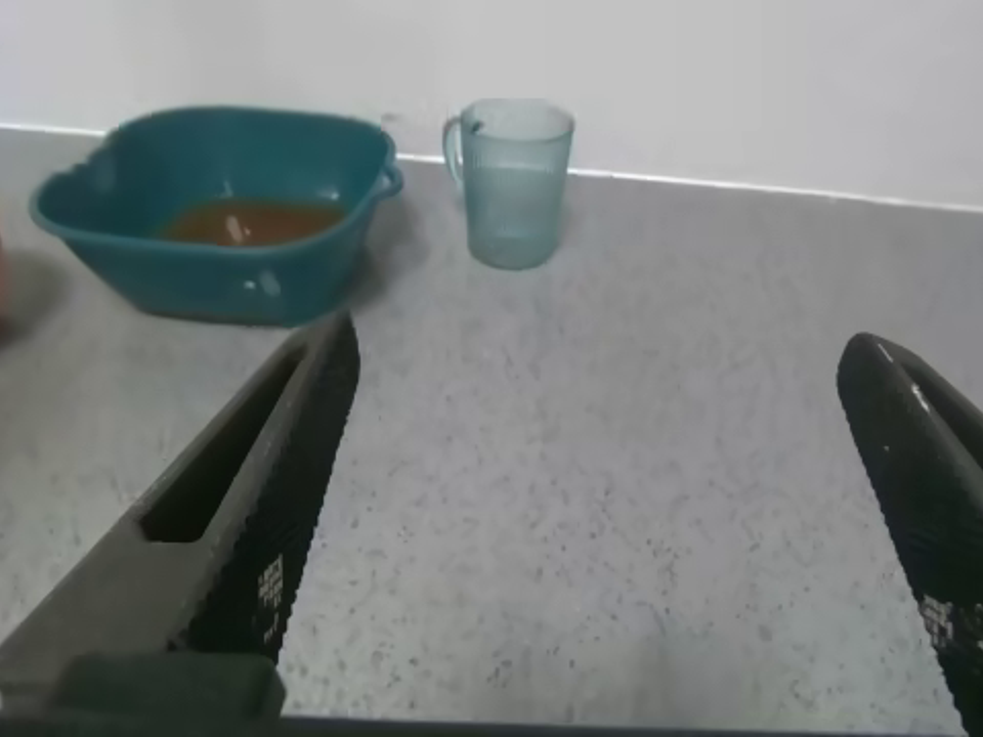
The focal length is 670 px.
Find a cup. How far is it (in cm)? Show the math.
Location: (506, 207)
Edges: (489, 264), (513, 102)
Apparent size = √((513 − 489)² + (264 − 102)²) = 164 px
Real size ≈ 13.1 cm
Depth = focal length × real size ÷ apparent size = 670 × 13.1 ÷ 164 = 53.5 cm
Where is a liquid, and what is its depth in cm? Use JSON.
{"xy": [238, 224], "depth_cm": 54.6}
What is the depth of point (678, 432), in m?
0.407
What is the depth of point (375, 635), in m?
0.297
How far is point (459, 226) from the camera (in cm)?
58.1
